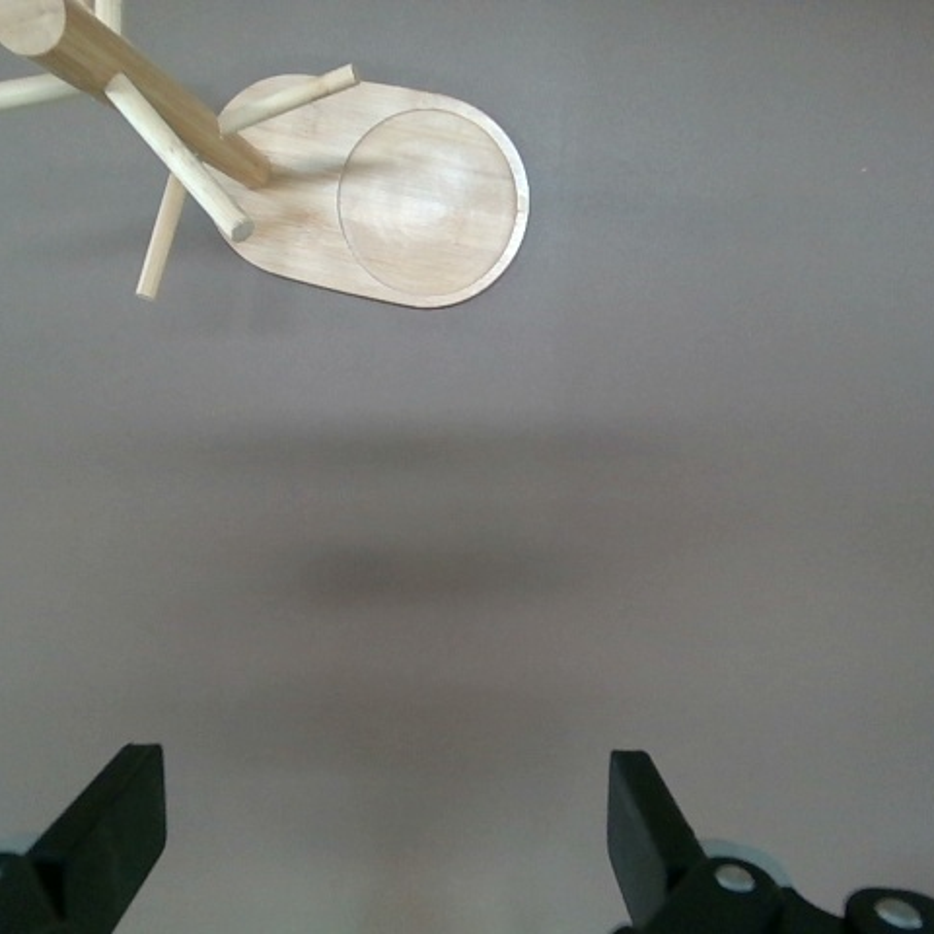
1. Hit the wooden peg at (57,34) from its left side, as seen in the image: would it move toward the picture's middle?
Yes.
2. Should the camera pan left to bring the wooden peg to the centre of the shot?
Yes.
